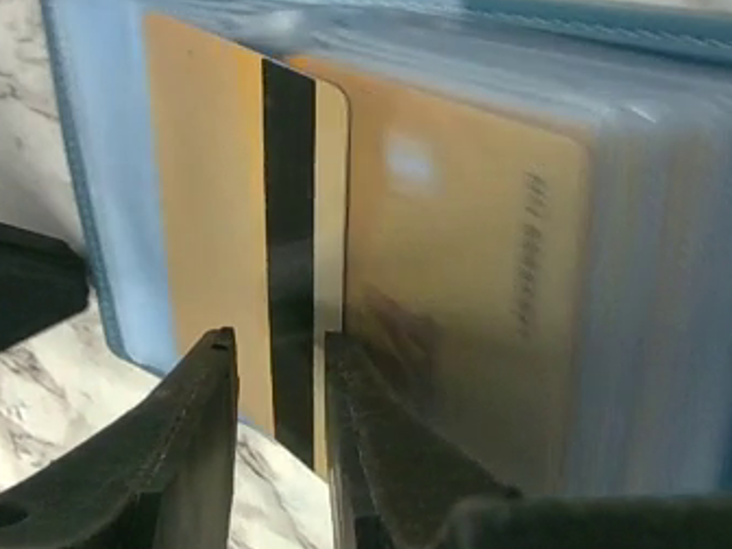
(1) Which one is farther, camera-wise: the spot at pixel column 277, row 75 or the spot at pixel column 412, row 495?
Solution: spot at pixel column 277, row 75
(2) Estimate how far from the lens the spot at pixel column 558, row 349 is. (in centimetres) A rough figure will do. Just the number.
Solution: 11
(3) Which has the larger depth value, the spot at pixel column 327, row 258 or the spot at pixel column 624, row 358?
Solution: spot at pixel column 327, row 258
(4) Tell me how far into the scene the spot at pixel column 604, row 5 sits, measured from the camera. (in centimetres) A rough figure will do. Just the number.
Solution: 12
